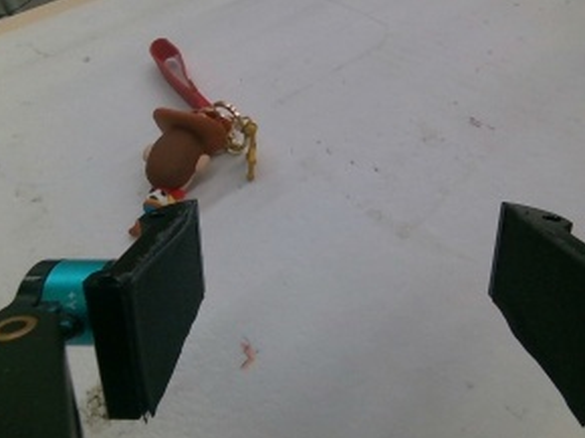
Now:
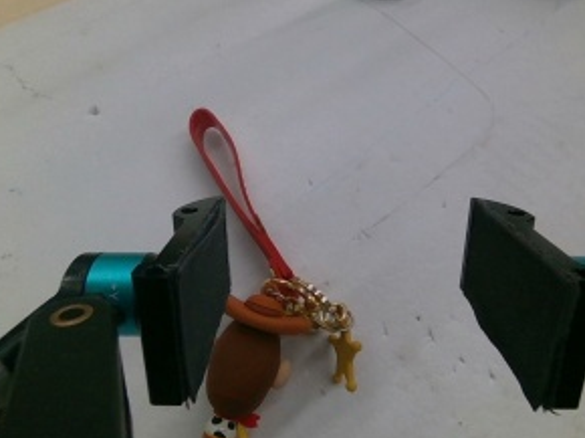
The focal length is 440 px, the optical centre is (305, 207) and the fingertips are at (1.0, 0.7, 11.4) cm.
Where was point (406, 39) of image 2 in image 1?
[321, 0]
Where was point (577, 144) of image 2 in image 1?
[454, 41]
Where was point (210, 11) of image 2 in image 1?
[176, 1]
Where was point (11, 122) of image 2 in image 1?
[26, 71]
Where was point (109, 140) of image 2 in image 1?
[95, 73]
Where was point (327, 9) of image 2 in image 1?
out of view
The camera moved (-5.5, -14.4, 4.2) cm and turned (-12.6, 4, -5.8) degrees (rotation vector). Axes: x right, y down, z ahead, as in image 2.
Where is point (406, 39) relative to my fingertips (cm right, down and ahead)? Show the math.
Match in image 1: (321, 0)
Lens distortion: small
With the camera's turn undone = (321, 0) rotated by (12.6, -4, 5.8) degrees = (319, -132)
Disparity in y = -132 − 39 = -171 px
Pixels from centre = -132 − 207 = -339 px
Depth = (focal length × move down − pixels from centre × move ahead) ÷ disparity = (440 × (-14.4) − (-339) × 4.2) ÷ (-171) = (-6336 − (-1423.8)) ÷ (-171) = -4912.2 ÷ (-171) = 28.7 cm
Right of the camera = (x − centre x) × depth ÷ focal length = (406 − 305) × 28.7 ÷ 440 = 6.6 cm
Down from the camera = (y − centre y) × depth ÷ focal length = (39 − 207) × 28.7 ÷ 440 = -11.0 cm
From the fingertips = (right, down, depth) − fingertips = (6.6, -11.0, 28.7) − (1.0, 0.7, 11.4) = (5.6, -11.7, 17.3) cm
Would closing now pinch that exact spot? no
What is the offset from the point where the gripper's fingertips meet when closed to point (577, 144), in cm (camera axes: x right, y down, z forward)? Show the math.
Match in image 1: (454, 41)
Lens distortion: small
With the camera's turn undone = (454, 41) rotated by (12.6, -4, 5.8) degrees = (457, -59)
Disparity in y = -59 − 144 = -203 px
Pixels from centre = -59 − 207 = -266 px
Depth = (focal length × move down − pixels from centre × move ahead) ÷ disparity = (440 × (-14.4) − (-266) × 4.2) ÷ (-203) = (-6336 − (-1117.2)) ÷ (-203) = -5218.8 ÷ (-203) = 25.7 cm
Right of the camera ≈ 16.1 cm
Down from the camera ≈ -3.8 cm
From the fingertips = (right, down, depth) − fingertips = (16.1, -3.8, 25.7) − (1.0, 0.7, 11.4) = (15.1, -4.5, 14.3) cm
Would closing now pinch that exact spot? no
